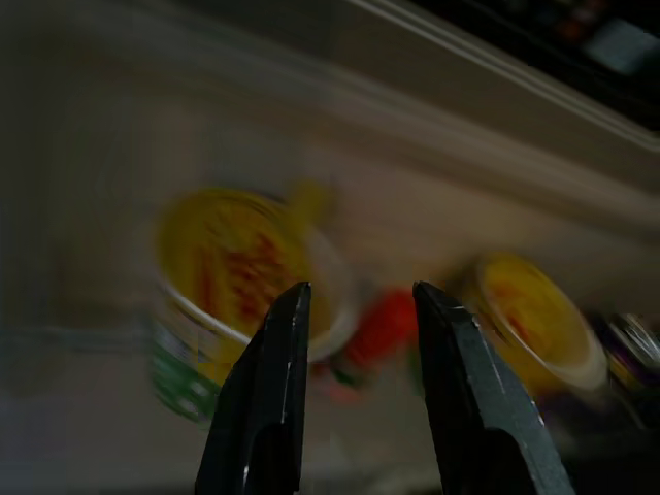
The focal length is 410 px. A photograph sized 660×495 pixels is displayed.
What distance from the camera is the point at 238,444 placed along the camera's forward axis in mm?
63

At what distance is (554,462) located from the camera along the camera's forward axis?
2.27 inches

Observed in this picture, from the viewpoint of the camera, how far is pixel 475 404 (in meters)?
0.067

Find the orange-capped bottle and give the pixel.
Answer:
[376, 331]

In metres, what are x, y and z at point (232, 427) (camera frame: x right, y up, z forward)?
(-0.016, -0.028, 0.065)

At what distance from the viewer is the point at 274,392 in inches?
2.73

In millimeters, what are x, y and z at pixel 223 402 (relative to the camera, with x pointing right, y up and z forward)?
(-18, -25, 68)

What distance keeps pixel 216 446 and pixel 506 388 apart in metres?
0.047

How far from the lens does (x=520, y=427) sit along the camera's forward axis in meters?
0.062

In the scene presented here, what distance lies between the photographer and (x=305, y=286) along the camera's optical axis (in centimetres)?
10.2

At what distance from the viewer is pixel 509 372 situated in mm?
70

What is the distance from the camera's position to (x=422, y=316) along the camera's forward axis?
0.319 feet
